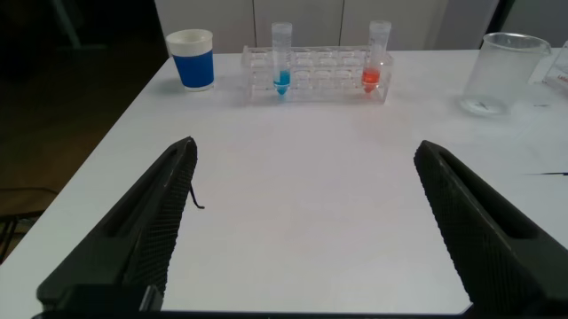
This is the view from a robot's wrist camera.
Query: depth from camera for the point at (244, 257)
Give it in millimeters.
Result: about 272 mm
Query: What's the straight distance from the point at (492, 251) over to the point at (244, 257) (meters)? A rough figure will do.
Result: about 0.23 m
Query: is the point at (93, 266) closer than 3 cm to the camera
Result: no
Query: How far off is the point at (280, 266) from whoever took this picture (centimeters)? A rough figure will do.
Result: about 27 cm
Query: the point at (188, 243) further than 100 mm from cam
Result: yes
